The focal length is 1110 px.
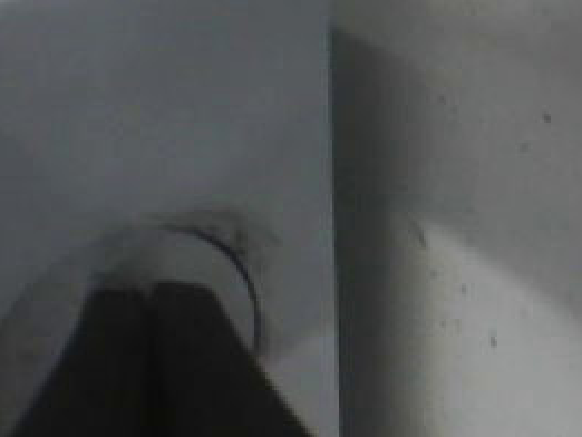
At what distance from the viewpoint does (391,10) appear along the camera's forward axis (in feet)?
0.466

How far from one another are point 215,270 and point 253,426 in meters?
0.039

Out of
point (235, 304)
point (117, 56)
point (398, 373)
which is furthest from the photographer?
point (398, 373)

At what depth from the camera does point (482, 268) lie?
0.470 feet

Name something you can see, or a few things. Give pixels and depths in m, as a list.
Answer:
- small round control [208, 253]: 0.126 m

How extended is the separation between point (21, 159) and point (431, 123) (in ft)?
0.185

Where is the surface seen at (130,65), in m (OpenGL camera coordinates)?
(-0.016, 0.015, -0.111)

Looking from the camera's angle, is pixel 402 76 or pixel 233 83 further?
pixel 402 76

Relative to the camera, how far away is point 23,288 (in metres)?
0.114

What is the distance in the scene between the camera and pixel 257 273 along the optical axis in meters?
0.131

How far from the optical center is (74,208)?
0.113 metres

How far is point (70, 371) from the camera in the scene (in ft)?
0.316

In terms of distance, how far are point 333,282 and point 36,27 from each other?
2.07 inches

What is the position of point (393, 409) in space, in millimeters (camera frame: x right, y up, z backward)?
(14, -27, -171)

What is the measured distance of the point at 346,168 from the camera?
161 mm

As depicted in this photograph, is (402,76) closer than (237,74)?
No

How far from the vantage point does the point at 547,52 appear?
122 mm

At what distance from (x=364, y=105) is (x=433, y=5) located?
0.022 m
